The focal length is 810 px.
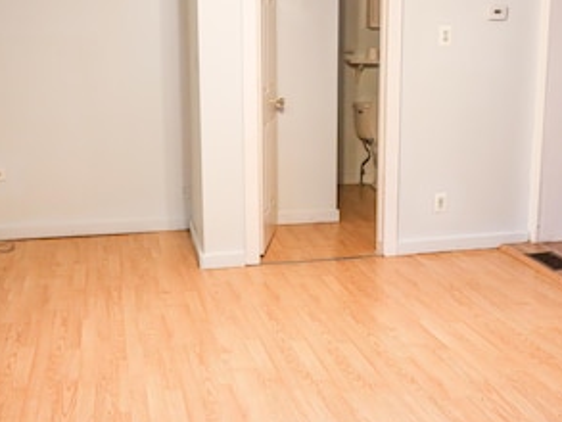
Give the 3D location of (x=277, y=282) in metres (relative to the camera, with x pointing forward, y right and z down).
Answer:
(4.57, -0.02, 0.40)

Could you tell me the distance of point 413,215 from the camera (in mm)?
5081

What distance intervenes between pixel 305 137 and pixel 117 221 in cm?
144

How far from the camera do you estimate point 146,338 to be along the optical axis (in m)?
3.76

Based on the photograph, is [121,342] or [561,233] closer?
[121,342]

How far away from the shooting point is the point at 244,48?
15.3 ft

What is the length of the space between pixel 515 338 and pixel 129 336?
177cm

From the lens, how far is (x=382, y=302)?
423cm

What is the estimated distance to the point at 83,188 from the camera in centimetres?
558

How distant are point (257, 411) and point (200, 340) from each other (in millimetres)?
774

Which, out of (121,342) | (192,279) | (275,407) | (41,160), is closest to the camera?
(275,407)

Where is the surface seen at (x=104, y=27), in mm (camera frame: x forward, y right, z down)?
(5388, -1155, -1203)

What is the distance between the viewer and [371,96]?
7172 millimetres

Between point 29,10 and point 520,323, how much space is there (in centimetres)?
360

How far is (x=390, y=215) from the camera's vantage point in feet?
16.4

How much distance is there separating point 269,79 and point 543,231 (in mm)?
2012

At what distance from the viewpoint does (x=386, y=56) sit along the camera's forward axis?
4.81m

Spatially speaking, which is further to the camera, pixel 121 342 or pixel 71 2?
pixel 71 2

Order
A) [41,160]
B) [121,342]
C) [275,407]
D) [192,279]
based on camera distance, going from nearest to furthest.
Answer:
[275,407], [121,342], [192,279], [41,160]

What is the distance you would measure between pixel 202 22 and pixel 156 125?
46.1 inches

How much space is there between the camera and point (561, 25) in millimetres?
4923

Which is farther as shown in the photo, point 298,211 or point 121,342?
point 298,211

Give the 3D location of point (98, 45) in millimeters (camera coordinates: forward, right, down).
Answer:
(5405, -1196, -1093)
